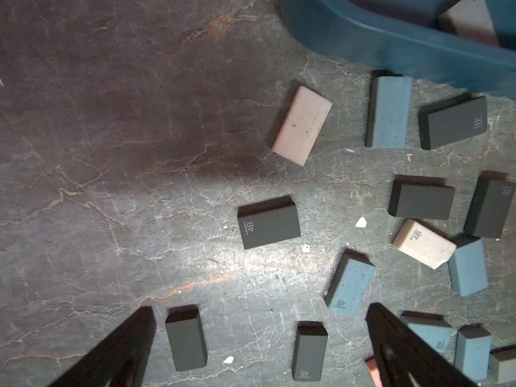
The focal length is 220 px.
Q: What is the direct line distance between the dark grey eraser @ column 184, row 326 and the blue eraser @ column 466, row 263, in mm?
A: 235
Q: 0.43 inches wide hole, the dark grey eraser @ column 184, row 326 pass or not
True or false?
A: False
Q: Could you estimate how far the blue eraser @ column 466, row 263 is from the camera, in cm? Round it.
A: 18
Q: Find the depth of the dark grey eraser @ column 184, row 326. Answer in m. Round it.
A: 0.17
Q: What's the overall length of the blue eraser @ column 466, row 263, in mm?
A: 49
